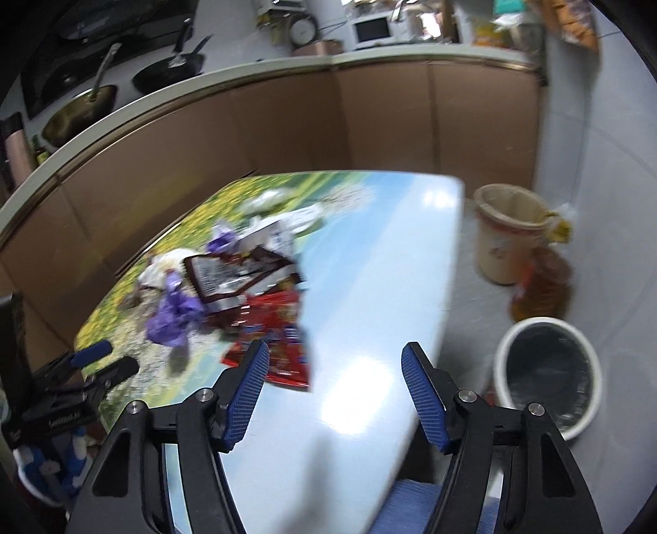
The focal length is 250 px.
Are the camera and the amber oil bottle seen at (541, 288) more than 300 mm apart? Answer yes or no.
yes
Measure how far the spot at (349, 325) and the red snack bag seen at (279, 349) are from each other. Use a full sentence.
As the crow flies, the spot at (349, 325) to the red snack bag seen at (279, 349) is 67 mm.
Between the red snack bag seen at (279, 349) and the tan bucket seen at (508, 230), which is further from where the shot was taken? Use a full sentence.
Of the pair the tan bucket seen at (508, 230) and the red snack bag seen at (279, 349), the one farther out is the tan bucket.
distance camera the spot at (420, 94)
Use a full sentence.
Judging by eye, the spot at (420, 94) is 789 mm from the camera.
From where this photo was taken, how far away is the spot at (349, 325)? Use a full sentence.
From the lens, the spot at (349, 325) is about 226 mm away.
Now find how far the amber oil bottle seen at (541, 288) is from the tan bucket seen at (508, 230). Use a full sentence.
The estimated distance from the amber oil bottle seen at (541, 288) to the tan bucket seen at (508, 230) is 191 mm.
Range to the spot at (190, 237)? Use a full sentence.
The spot at (190, 237) sits 440 mm from the camera.
